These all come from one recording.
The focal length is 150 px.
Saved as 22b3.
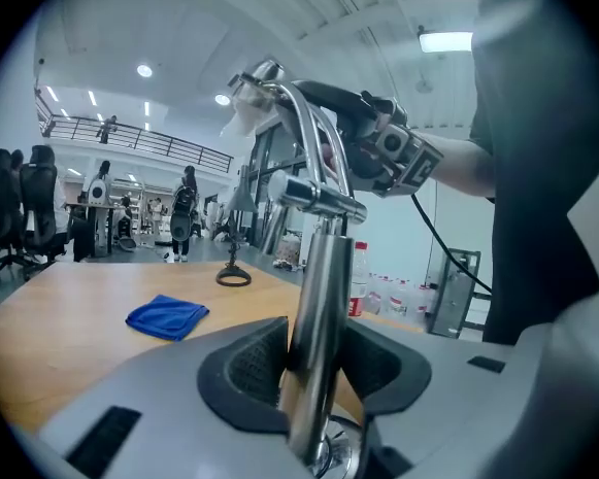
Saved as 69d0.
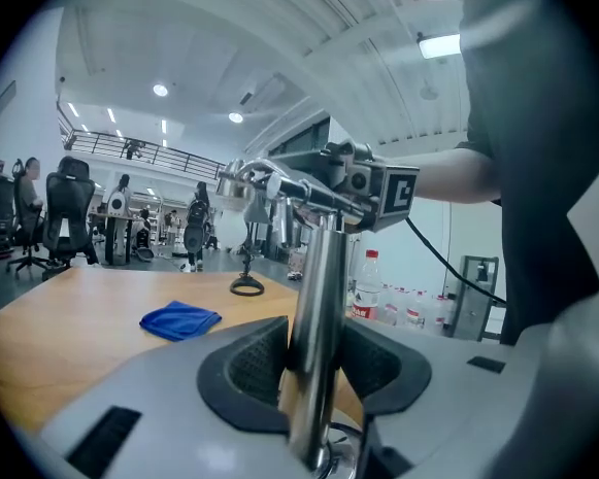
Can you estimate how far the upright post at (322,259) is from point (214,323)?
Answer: Approximately 0.39 m.
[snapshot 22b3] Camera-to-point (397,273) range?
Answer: Its depth is about 2.11 m.
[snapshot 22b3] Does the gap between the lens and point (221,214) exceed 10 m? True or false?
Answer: false
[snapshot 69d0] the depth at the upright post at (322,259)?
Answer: Depth: 0.09 m.
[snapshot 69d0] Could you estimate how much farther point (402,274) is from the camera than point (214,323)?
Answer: 1.71 m behind.
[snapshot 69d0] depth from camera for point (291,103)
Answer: The depth is 3.66 m.
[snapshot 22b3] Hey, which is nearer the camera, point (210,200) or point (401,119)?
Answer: Point (401,119) is the nearer one.
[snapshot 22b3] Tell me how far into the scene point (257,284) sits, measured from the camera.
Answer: Looks like 0.61 m.
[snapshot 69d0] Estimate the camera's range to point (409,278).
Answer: Roughly 1.97 m from the viewpoint.
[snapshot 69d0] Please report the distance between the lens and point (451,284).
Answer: I'd estimate 1.59 m.
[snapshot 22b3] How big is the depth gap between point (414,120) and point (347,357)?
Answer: Roughly 1.61 m farther from the camera.
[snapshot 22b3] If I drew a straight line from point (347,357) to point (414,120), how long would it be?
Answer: roughly 3.01 m
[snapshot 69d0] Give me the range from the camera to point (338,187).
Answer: Approximately 0.19 m.
